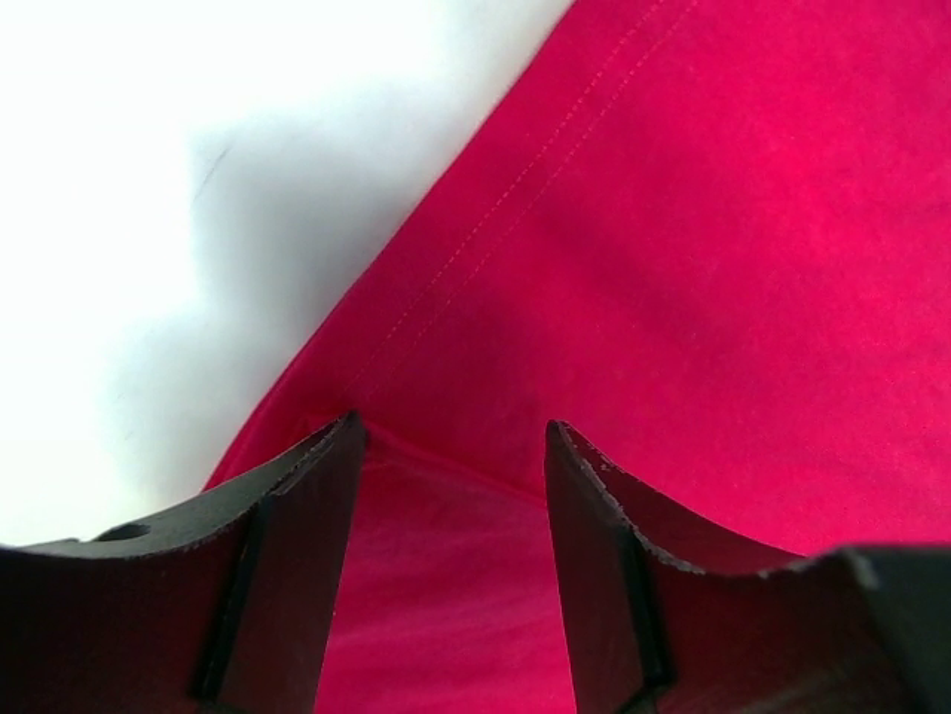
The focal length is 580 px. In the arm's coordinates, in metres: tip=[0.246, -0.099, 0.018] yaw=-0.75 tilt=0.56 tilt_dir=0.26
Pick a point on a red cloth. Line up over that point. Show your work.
Red cloth: at (681, 253)
Going straight down, the gripper lands at: (443, 417)
Offset right in the image: about 0.065 m
Offset up in the image: about 0.040 m
Image right, in the arm's axes = (cos(yaw), sin(yaw)) = (cos(-0.75), sin(-0.75)) = (0.732, -0.682)
Image up, in the arm's axes = (-sin(yaw), cos(yaw)) = (0.682, 0.732)
Move = offset right * image right + offset up * image up = 0.065 * (0.732, -0.682) + 0.040 * (0.682, 0.732) = (0.075, -0.015) m
Target = tip + move = (0.246, -0.099) + (0.075, -0.015) = (0.321, -0.114) m
Distance to move = sqrt(0.075^2 + (-0.015)^2) = 0.076 m
Lined up to begin with (within 0.02 m)? 0.076 >= 0.02, so no
